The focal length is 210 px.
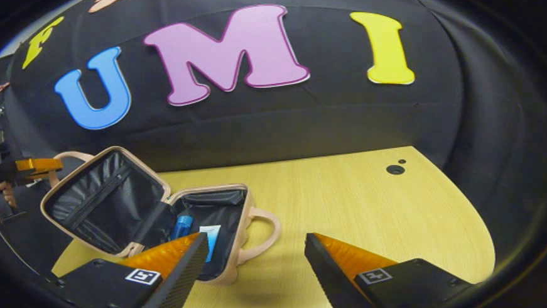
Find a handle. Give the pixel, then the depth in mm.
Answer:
[267,227], 405 mm

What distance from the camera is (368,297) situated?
58 mm

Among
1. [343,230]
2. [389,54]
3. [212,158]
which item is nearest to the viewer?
[343,230]

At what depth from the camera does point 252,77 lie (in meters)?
0.452

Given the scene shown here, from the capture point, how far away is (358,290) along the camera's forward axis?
66 mm

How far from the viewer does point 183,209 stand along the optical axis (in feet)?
1.540

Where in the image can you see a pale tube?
(211,239)

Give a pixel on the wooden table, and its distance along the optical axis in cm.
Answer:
(352, 215), 40.0 cm

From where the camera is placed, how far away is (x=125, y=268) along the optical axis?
6.2cm

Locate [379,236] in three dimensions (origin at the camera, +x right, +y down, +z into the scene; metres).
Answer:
(0.218, 0.181, 0.330)

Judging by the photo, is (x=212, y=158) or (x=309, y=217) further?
(x=212, y=158)

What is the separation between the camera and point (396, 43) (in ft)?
1.314

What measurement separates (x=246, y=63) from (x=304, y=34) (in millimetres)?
165

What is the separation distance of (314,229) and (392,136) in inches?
17.04

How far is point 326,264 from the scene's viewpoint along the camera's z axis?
99mm

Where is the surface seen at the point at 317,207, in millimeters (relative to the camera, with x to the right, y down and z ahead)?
(104, 138, 445)

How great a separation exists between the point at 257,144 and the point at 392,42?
0.535 m

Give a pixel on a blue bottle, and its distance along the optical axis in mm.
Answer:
(182, 225), 402 mm

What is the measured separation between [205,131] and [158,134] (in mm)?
151

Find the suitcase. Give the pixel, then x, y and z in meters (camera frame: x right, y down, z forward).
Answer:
(145, 208), at (-0.315, 0.152, 0.407)

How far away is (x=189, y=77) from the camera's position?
435 mm
